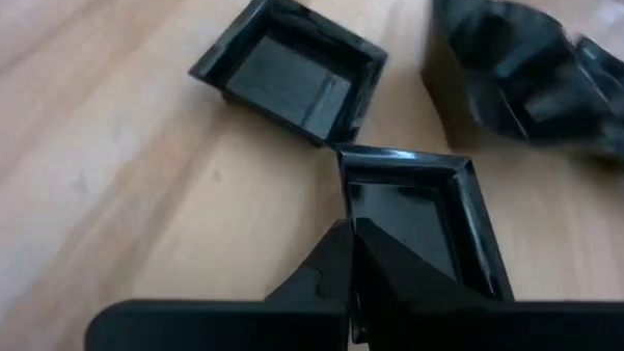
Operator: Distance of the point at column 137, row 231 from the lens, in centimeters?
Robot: 9.8 centimeters
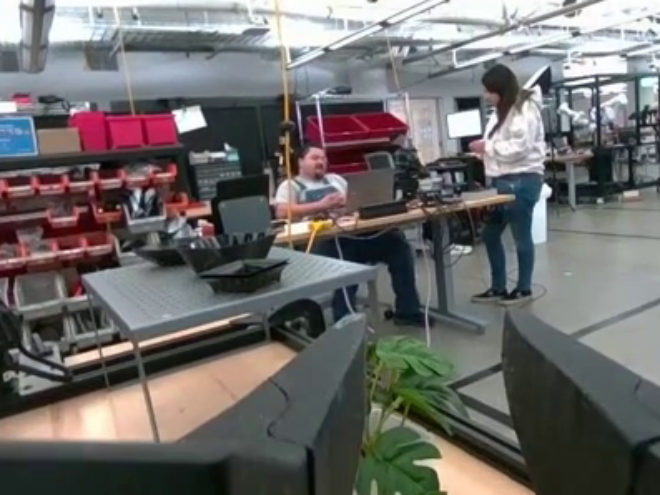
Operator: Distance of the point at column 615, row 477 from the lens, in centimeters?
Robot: 6.1 centimeters
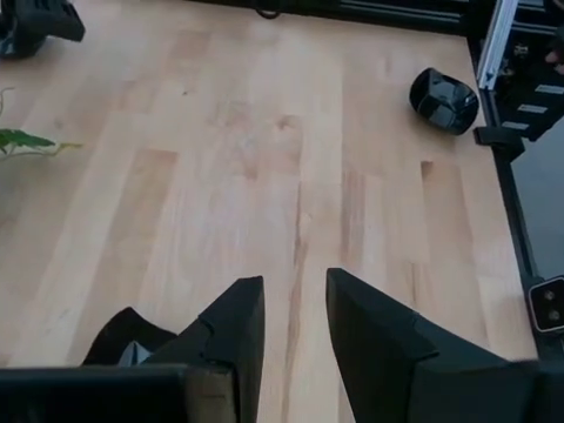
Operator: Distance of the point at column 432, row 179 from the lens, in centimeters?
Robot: 45.0 centimeters
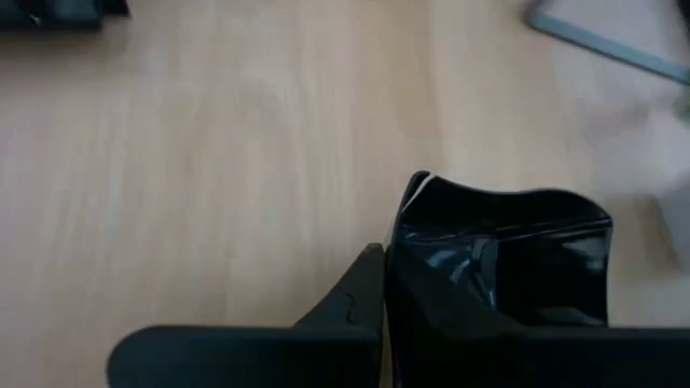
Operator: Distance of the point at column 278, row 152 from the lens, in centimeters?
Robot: 13.5 centimeters
